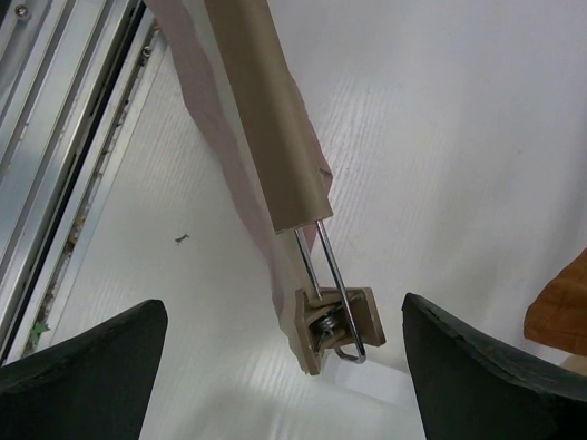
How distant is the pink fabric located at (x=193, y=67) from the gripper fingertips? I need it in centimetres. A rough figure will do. The fingertips are 30 cm from the pink fabric.
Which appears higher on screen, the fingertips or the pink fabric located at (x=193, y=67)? The pink fabric located at (x=193, y=67) is higher in the image.
